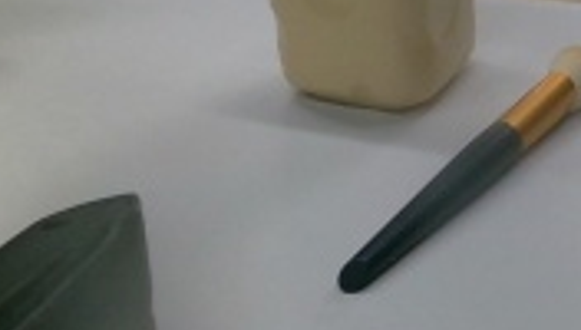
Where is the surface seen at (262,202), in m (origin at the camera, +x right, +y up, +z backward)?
(-0.010, -0.015, -0.287)

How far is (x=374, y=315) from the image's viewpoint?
0.224 meters

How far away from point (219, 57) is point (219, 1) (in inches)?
3.89

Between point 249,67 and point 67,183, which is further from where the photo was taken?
point 249,67

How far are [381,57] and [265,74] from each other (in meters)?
0.091

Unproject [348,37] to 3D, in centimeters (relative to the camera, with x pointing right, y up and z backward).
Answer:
(2.6, 5.6, -32.0)

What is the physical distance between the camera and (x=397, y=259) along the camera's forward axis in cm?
24.2

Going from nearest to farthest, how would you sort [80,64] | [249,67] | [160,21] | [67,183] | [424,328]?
[424,328]
[67,183]
[249,67]
[80,64]
[160,21]

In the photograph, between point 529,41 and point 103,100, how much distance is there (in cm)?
22.7

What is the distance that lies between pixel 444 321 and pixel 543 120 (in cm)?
11.3

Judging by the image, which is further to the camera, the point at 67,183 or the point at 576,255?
the point at 67,183

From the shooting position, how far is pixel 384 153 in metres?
0.304

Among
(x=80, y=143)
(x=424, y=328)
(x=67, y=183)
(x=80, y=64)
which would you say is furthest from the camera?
(x=80, y=64)

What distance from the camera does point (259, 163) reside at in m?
0.313

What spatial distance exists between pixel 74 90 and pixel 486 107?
0.216 meters

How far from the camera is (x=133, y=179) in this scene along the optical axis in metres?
0.316

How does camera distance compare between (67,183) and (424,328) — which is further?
(67,183)

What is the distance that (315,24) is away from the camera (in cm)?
32.7

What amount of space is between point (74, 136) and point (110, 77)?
0.063 metres

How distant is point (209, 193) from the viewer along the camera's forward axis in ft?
0.980

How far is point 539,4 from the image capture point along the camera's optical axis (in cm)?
42.5

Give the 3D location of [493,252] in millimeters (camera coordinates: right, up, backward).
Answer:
(70, -30, -239)

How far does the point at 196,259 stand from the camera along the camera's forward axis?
26.4 centimetres
